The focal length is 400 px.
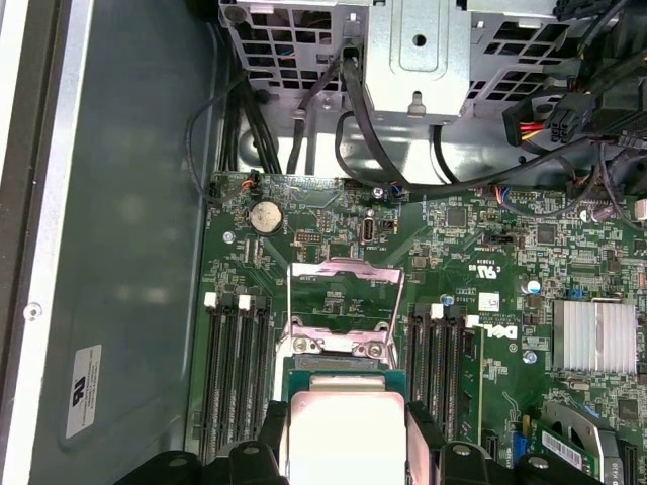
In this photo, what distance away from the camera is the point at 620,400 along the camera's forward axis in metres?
0.245

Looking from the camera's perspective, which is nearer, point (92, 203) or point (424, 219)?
point (92, 203)

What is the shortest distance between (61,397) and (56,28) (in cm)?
11.5

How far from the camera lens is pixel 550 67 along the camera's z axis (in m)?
0.227

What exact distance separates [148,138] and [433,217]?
173 mm

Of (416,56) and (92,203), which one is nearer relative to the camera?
(92,203)

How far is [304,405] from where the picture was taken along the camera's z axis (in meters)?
0.144

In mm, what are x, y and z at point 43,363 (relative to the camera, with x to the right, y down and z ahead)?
(-75, 31, 106)

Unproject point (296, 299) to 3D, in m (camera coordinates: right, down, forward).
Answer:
(-0.017, 0.033, 0.255)

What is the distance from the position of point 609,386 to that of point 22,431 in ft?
0.968

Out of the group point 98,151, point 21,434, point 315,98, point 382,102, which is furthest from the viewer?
point 315,98

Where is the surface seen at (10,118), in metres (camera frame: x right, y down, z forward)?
(-0.090, -0.037, 0.113)

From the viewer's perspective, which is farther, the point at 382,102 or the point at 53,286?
the point at 382,102

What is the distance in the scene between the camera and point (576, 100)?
0.176m

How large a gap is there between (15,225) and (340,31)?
175mm

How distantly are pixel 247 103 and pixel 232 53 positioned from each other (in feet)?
0.111

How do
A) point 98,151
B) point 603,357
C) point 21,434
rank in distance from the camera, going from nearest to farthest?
point 21,434
point 98,151
point 603,357

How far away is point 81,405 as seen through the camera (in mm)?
142

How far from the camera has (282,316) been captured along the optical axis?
25.3cm

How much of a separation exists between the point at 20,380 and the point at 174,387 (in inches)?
5.32

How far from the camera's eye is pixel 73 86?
0.114 metres

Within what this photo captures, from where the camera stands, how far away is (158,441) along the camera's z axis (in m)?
0.215

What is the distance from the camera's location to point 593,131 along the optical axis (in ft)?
0.687
